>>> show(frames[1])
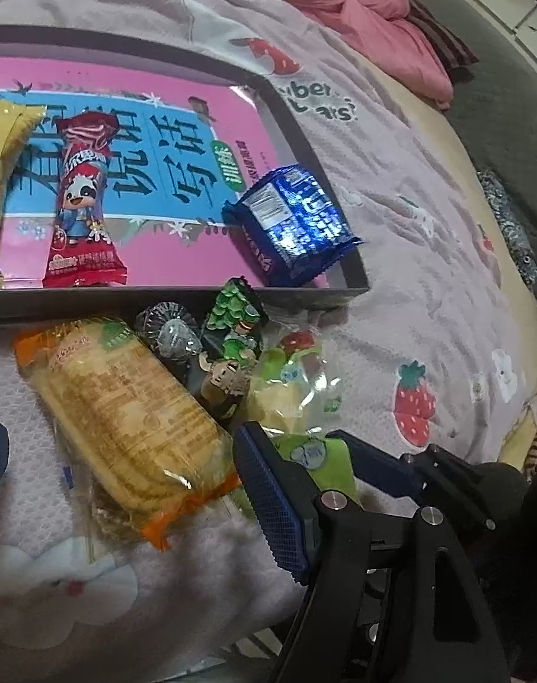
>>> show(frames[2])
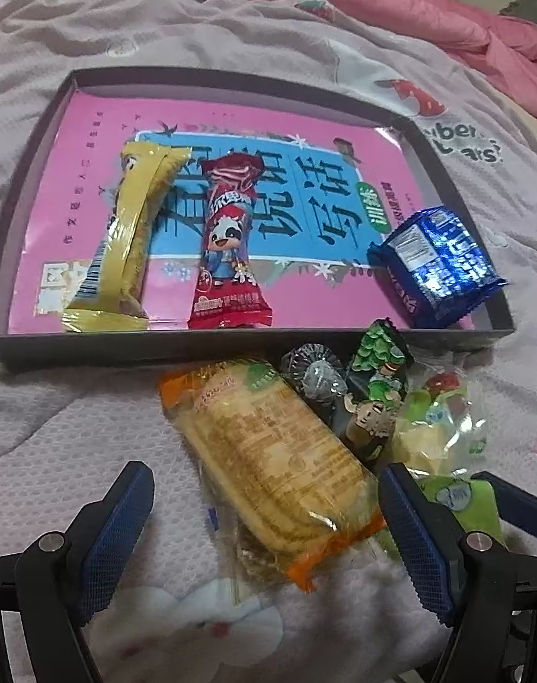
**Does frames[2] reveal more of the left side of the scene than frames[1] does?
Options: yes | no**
yes

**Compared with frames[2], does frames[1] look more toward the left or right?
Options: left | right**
right

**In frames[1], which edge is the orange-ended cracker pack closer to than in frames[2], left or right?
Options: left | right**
left

